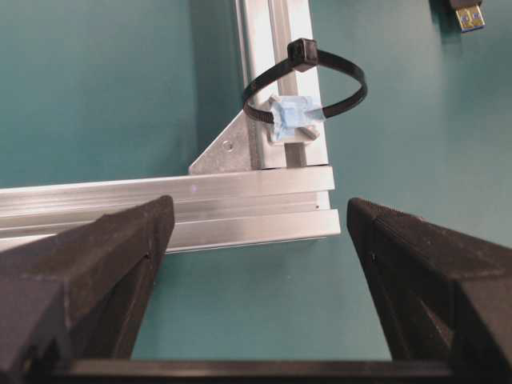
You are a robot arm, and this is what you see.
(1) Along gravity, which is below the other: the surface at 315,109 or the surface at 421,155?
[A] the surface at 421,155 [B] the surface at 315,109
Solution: A
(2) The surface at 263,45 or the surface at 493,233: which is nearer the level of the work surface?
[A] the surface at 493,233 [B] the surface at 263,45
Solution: A
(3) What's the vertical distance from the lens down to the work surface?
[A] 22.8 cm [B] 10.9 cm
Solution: A
